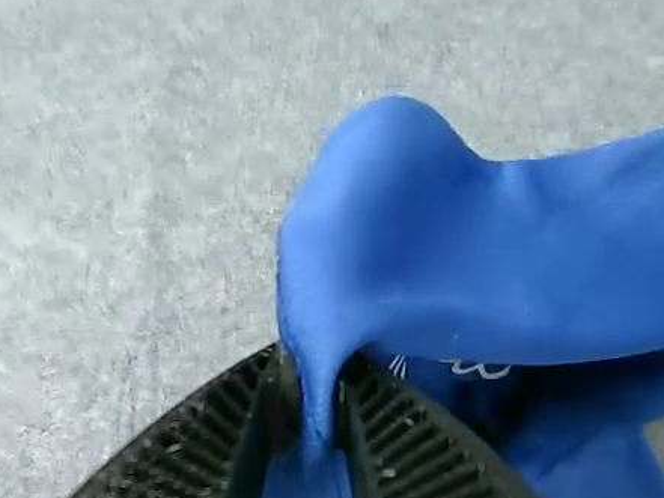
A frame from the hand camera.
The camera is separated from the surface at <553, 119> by 0.442 m.
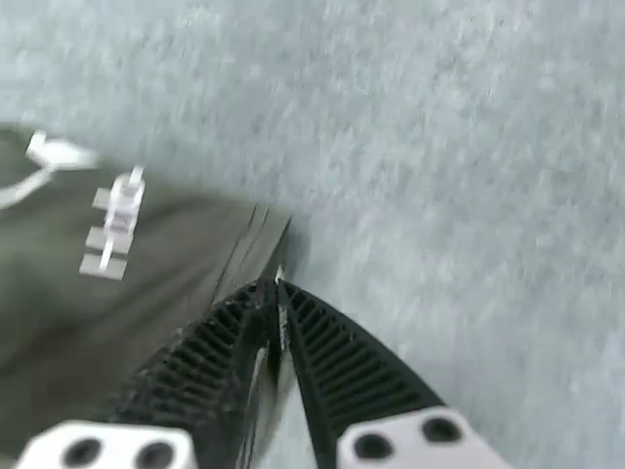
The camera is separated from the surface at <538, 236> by 0.236 m.
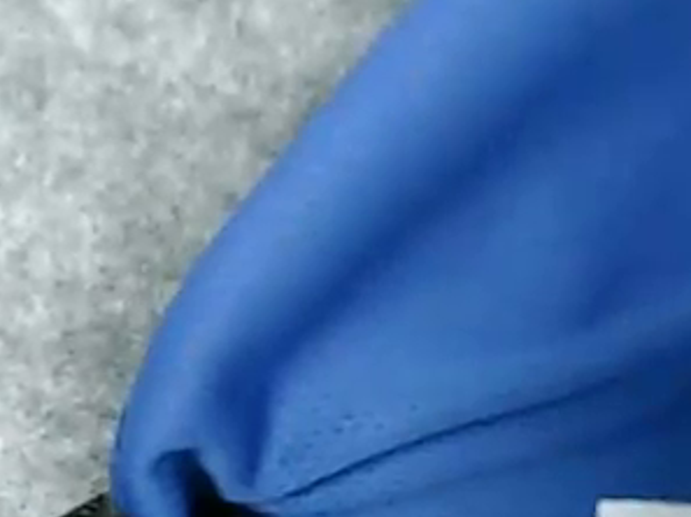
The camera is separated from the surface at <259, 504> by 0.112 m.
